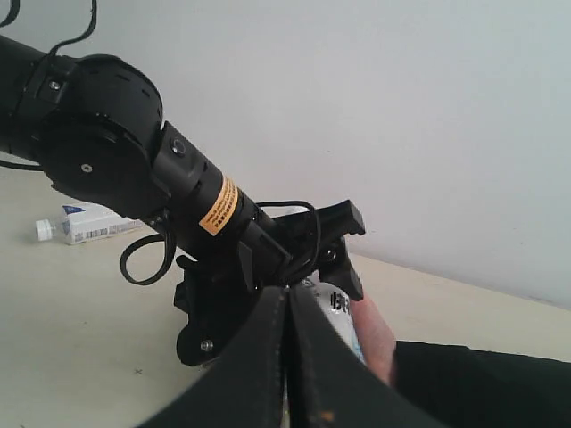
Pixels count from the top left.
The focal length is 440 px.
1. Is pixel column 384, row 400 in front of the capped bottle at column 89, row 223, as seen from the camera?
Yes.
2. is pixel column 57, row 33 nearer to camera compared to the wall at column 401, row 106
No.
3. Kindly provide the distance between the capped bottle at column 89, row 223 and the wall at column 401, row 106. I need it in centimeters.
49.4 centimeters.
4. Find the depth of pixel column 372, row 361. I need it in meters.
0.359 meters.
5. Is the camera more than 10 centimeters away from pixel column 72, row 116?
Yes.
